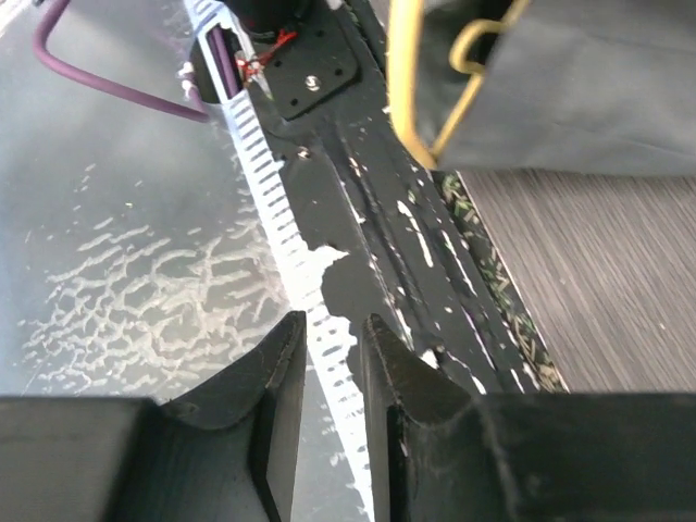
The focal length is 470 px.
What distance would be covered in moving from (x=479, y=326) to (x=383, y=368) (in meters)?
0.202

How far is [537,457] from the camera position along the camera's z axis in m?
0.032

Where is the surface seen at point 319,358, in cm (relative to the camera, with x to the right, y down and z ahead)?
(-2.0, 6.7, 32.2)

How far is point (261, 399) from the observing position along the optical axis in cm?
8.0

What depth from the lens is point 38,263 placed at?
1.509 ft

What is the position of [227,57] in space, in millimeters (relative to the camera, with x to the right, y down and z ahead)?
(-104, -176, 405)

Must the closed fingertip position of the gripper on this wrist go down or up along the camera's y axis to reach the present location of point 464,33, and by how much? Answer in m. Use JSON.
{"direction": "up", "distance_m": 0.116}

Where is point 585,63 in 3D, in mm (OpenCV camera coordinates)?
(102, -85, 203)

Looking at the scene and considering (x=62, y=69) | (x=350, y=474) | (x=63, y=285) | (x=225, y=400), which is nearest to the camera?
(x=225, y=400)

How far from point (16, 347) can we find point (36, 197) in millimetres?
154

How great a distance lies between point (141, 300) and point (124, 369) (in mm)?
59

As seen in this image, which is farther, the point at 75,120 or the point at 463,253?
the point at 75,120

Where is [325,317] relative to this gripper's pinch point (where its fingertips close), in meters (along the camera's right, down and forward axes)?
(-0.010, 0.019, 0.176)

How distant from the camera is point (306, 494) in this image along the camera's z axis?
0.309m

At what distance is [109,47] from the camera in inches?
18.62

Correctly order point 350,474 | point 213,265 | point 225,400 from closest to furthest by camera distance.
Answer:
1. point 225,400
2. point 350,474
3. point 213,265

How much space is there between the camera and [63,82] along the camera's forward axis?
1.623 ft

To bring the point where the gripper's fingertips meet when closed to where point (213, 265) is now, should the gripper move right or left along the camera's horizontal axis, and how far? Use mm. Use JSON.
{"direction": "left", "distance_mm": 101}

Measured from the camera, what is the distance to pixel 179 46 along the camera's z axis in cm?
43.1

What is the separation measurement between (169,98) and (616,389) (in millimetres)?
414

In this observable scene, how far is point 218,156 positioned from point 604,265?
0.295m

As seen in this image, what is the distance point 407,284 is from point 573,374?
10.9 centimetres

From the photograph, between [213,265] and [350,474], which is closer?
[350,474]

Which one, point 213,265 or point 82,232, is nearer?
point 213,265

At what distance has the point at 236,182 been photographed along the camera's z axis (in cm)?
37.6

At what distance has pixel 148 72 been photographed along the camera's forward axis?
0.443 metres

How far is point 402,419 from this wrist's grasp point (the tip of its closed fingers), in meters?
0.081
